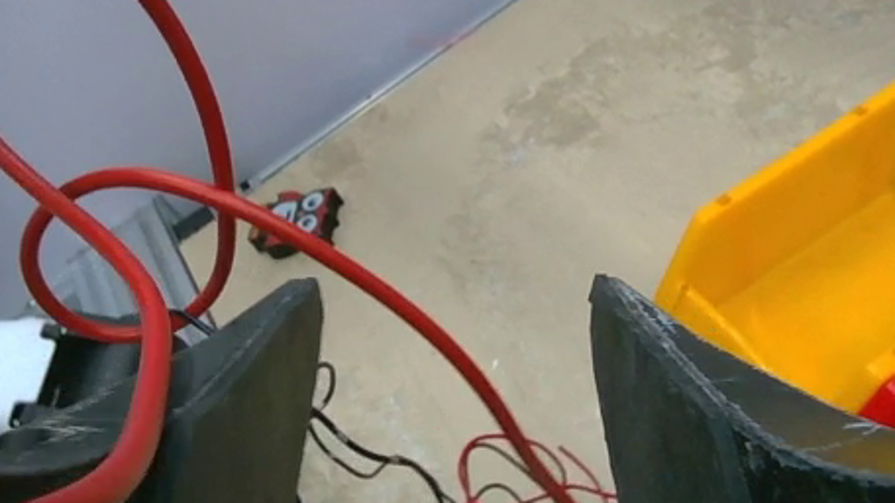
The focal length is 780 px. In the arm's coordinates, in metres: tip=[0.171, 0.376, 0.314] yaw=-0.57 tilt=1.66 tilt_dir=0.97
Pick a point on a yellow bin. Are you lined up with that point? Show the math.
Yellow bin: at (872, 240)
Spot straight below the gripper: below the picture
Offset right in the picture: about 0.152 m
Offset up in the picture: about 0.204 m
Picture right, in the arm's axes = (cos(yaw), sin(yaw)) = (cos(-0.57), sin(-0.57)) = (0.842, -0.540)
Picture up, in the arm's axes = (-sin(yaw), cos(yaw)) = (0.540, 0.842)
Move = offset right * picture right + offset up * picture up = 0.152 * (0.842, -0.540) + 0.204 * (0.540, 0.842) = (0.238, 0.090) m
New position = tip + move = (0.171, 0.376) + (0.238, 0.090) = (0.409, 0.466) m
Distance to move = sqrt(0.238^2 + 0.090^2) = 0.254 m
Lined up (within 0.02 m)? 0.254 >= 0.02, so no
